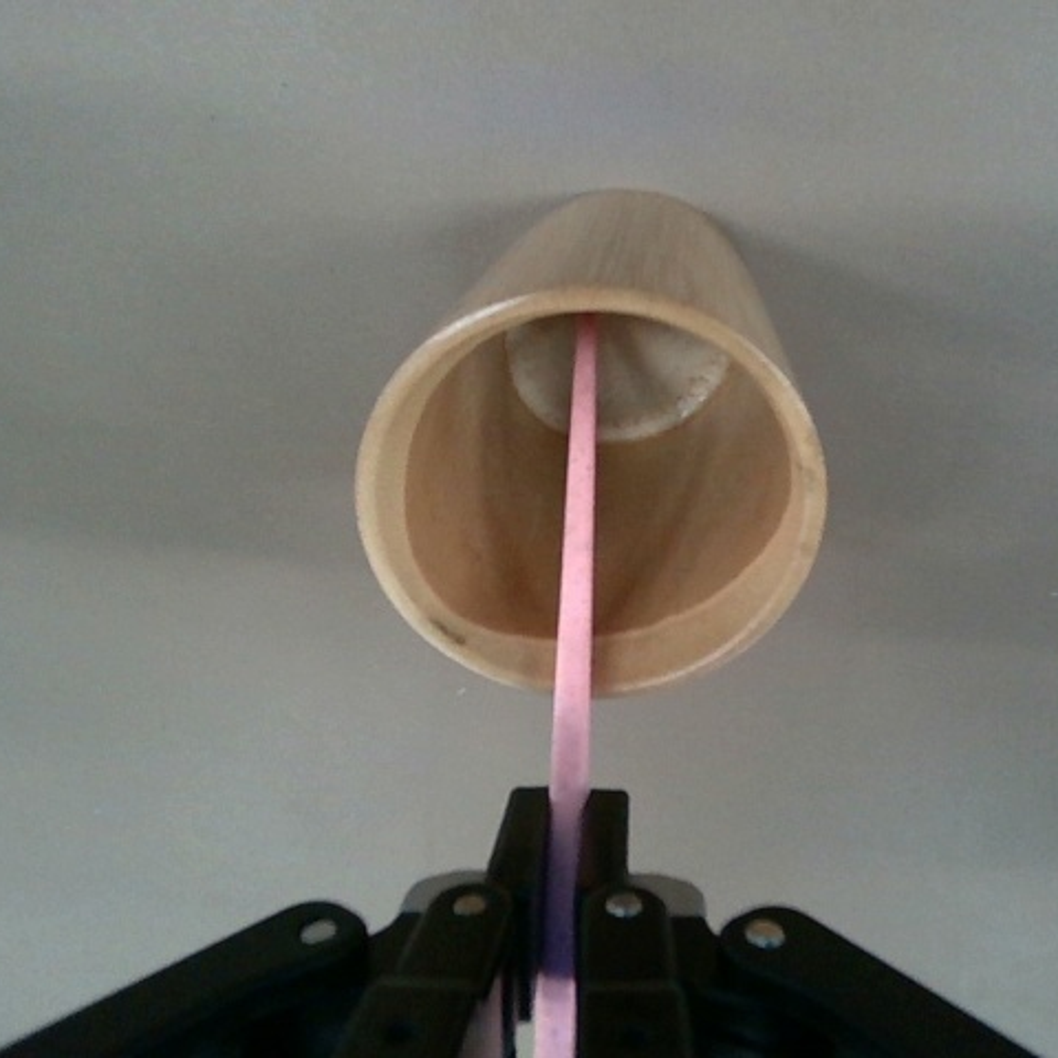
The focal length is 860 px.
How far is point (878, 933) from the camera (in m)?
0.39
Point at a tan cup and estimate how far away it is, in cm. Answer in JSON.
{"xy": [708, 505], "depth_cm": 20.7}
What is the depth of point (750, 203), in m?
0.24
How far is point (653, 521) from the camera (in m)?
0.22
